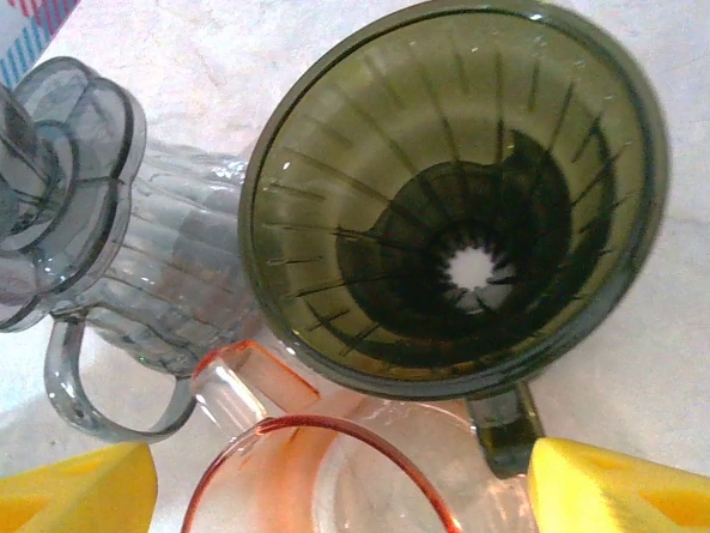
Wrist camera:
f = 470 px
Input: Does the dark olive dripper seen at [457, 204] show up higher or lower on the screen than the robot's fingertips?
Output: higher
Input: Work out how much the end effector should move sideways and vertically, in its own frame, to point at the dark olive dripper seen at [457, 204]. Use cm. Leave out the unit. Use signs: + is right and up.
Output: 4.3, 2.5
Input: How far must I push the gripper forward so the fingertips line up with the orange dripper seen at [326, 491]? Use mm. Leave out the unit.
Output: 69
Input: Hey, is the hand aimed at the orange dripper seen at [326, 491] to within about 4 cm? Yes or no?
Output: no
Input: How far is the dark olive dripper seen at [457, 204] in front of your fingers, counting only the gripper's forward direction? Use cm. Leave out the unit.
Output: 9.8
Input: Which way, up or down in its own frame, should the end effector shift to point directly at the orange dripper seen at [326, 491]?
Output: down
